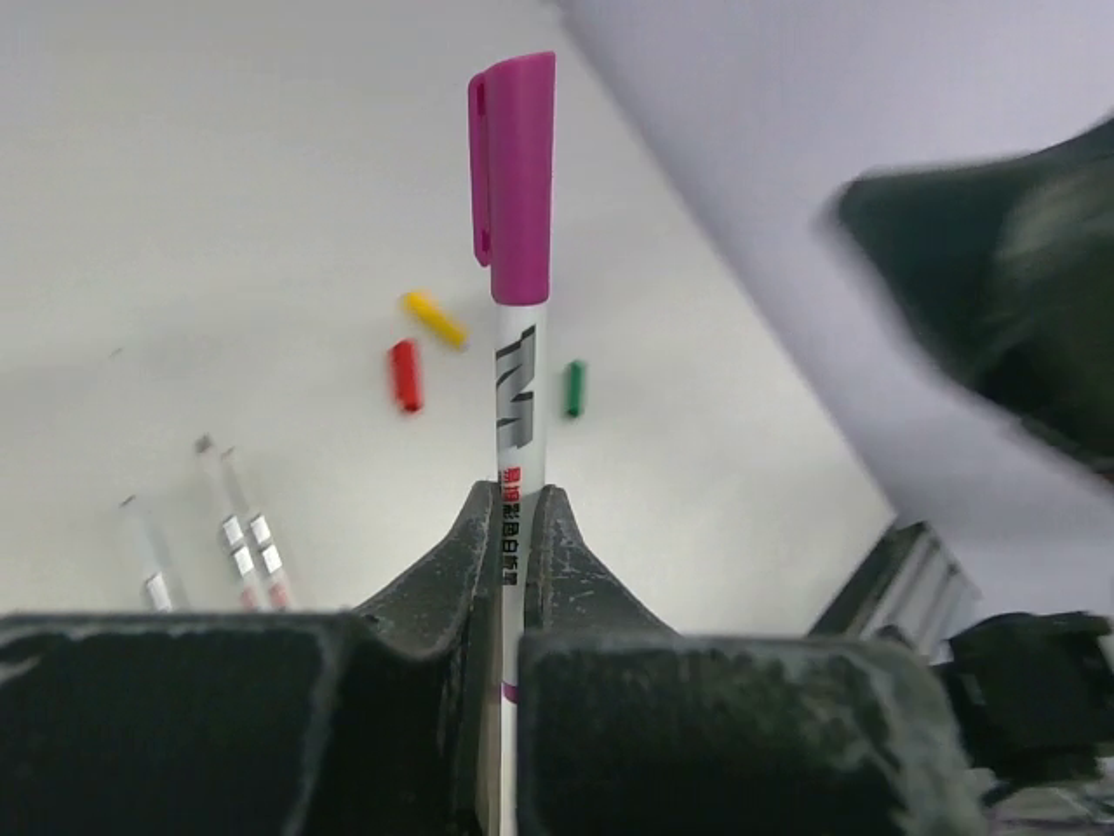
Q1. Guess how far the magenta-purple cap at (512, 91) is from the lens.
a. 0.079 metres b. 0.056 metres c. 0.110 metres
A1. c.

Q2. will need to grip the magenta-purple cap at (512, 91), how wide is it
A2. 0.014 metres

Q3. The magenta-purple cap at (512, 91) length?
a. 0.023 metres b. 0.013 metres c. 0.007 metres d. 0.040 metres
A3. d.

